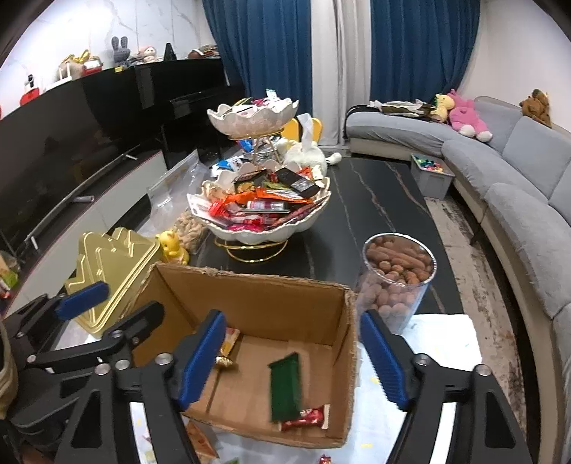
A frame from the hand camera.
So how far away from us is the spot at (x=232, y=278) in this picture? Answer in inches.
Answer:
9.2 in
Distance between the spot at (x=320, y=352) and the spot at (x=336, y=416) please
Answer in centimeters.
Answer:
13.0 cm
